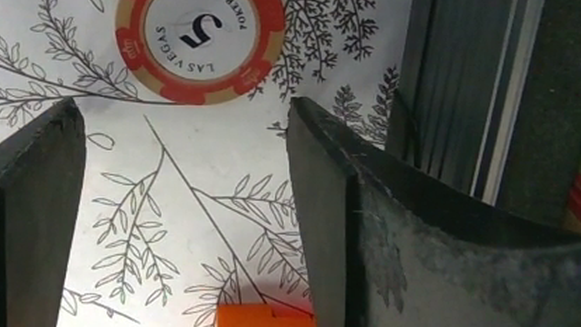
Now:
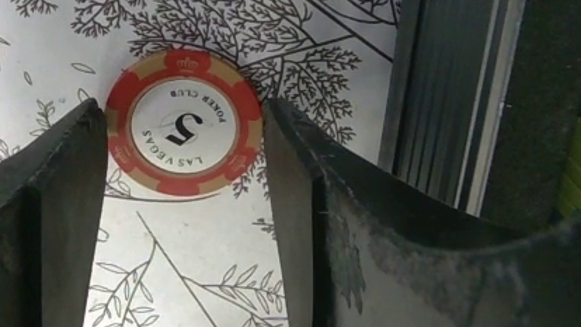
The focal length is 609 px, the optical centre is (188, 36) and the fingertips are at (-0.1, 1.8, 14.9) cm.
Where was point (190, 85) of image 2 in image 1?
out of view
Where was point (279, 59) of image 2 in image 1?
out of view
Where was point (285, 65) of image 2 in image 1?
out of view
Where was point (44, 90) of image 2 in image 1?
out of view
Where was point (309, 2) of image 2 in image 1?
out of view
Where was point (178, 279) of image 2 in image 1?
[188, 191]
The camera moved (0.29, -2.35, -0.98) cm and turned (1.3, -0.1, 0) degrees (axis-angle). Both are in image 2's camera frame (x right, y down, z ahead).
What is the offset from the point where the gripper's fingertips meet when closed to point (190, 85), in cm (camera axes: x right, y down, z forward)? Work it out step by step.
In image 1: out of view, so can't triangulate
Depth by eye ≈ 14.8 cm
Right of the camera = (x − centre x) × depth / focal length = (190 − 188) × 14.8 / 609 = 0.0 cm
Down from the camera = (y − centre y) × depth / focal length = (85 − 36) × 14.8 / 609 = 1.2 cm
From the fingertips = (right, down, depth) − fingertips = (0.0, 1.2, 14.8) − (-0.1, 1.8, 14.9) = (0.1, -0.6, -0.1) cm
Would the fingertips close on that exact spot? yes
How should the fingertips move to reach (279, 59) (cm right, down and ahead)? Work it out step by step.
In image 1: out of view, so can't triangulate
Depth by eye ≈ 14.8 cm
Right of the camera = (x − centre x) × depth / focal length = (279 − 188) × 14.8 / 609 = 2.2 cm
Down from the camera = (y − centre y) × depth / focal length = (59 − 36) × 14.8 / 609 = 0.6 cm
From the fingertips = (right, down, depth) − fingertips = (2.2, 0.6, 14.8) − (-0.1, 1.8, 14.9) = (2.3, -1.2, -0.1) cm
Would the fingertips close on that exact spot? maybe
